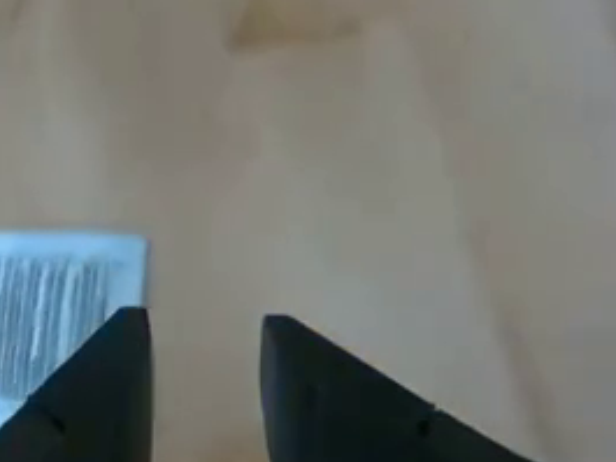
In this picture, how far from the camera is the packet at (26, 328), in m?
Depth: 0.172 m.
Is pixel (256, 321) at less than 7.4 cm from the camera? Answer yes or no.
no
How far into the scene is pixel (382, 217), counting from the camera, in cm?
Around 18.0 cm.
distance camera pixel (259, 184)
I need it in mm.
The depth is 182 mm.
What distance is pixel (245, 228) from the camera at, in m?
Roughly 0.179 m.
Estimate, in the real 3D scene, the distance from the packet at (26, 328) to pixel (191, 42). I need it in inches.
I get 3.3 in.
